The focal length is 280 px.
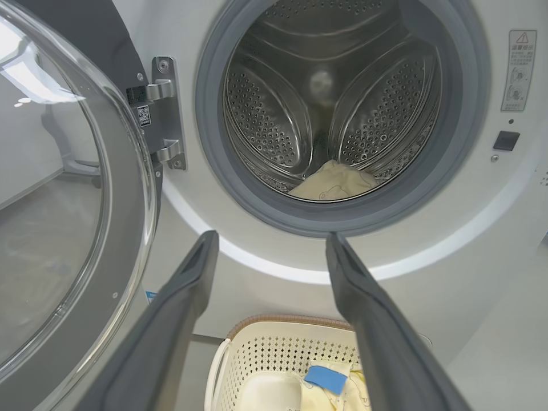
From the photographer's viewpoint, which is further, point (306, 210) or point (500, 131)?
point (306, 210)

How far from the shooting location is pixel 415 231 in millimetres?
387

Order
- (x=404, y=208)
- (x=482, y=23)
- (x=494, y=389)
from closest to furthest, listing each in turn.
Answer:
(x=482, y=23), (x=404, y=208), (x=494, y=389)

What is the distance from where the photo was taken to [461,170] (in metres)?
0.334

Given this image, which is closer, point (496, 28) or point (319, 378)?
point (496, 28)

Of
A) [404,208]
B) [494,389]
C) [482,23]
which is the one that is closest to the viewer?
[482,23]

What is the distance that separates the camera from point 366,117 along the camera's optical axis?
658 mm

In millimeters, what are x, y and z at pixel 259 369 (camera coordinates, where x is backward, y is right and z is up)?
(-528, -27, -307)

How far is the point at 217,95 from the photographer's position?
32.5 cm

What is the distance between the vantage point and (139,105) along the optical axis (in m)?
0.282

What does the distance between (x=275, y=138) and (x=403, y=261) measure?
0.422 metres

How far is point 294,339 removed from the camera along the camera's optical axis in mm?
496

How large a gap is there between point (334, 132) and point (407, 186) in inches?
13.24

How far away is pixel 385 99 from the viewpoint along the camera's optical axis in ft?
2.068

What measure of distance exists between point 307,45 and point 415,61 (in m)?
0.232

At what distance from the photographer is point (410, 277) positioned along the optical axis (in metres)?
0.407

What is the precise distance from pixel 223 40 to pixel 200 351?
0.539 meters

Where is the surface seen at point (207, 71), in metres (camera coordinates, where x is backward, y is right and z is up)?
(-0.307, -0.074, 0.152)

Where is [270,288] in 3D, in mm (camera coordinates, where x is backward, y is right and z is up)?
(-448, -5, -132)

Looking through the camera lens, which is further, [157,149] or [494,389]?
[494,389]

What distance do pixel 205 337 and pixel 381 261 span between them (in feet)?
1.234

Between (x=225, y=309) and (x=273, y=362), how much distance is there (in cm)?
14.5

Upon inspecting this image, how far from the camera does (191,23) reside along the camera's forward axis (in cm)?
28.0
